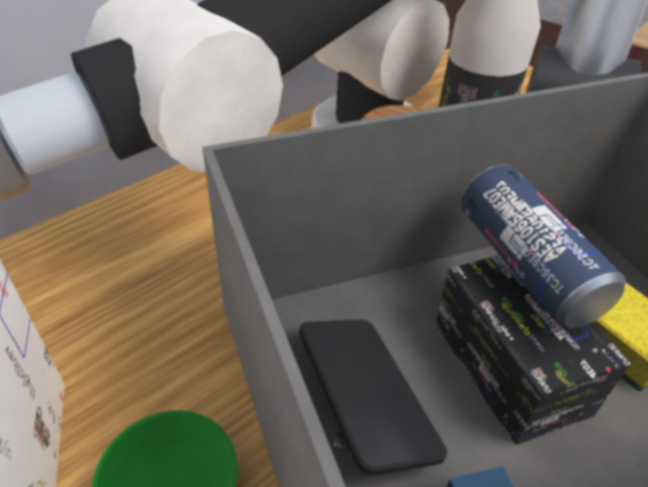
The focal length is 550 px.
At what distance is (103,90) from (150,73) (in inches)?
1.34

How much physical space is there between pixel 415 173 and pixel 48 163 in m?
0.279

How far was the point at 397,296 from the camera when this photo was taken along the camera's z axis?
50.5cm

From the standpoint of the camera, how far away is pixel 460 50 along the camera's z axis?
1.706 ft

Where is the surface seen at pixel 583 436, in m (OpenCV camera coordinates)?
(0.193, 0.143, 0.410)

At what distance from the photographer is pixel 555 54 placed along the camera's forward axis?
55.7 cm

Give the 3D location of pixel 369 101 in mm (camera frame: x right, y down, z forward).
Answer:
(51, -160, 624)

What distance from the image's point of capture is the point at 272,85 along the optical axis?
1.362 feet

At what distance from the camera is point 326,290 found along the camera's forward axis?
507mm

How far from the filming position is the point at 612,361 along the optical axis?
37.3 centimetres

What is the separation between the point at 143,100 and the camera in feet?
1.225

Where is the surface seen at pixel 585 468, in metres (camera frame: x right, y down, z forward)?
(0.186, 0.160, 0.391)

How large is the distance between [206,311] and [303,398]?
0.889ft

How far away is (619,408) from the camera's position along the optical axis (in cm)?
42.9

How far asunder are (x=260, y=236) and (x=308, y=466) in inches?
9.05

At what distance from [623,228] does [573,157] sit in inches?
3.88

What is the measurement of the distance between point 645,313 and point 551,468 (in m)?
0.158

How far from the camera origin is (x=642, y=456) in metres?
0.400
